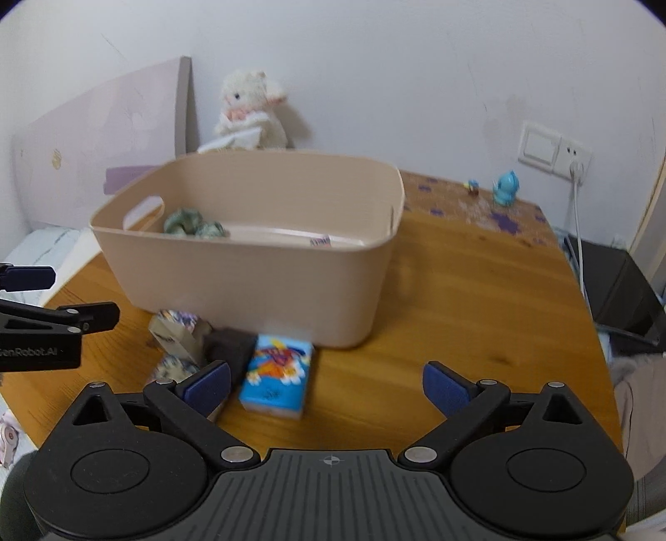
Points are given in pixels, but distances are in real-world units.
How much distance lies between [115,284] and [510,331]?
48.1 centimetres

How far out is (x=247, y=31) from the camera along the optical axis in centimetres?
48.9

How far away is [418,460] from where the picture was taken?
0.056 meters

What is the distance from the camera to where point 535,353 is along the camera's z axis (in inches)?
10.64

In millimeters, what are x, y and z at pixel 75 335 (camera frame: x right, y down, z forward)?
(-128, 21, 116)

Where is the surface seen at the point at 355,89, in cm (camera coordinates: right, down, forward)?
(4.7, -41.5, 53.7)

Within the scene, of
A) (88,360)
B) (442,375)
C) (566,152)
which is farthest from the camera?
(566,152)

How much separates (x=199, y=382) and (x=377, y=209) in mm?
299

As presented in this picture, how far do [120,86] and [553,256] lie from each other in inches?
43.93

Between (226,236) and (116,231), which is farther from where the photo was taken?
(226,236)

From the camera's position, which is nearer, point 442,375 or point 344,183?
point 442,375

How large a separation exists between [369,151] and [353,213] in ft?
1.071

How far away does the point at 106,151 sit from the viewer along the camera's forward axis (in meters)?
0.699

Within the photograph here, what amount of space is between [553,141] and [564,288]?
13.50 inches

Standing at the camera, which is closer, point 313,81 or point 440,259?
point 440,259

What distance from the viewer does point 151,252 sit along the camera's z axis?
21.5 cm

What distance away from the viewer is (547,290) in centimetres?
34.7

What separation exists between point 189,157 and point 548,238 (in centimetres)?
59.0

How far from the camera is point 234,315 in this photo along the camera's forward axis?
0.829 feet

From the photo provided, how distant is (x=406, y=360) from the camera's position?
0.883ft

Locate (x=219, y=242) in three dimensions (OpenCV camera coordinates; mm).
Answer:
(-74, -33, 194)

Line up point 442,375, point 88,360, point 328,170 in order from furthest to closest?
point 328,170, point 88,360, point 442,375

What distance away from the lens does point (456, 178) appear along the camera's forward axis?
596mm
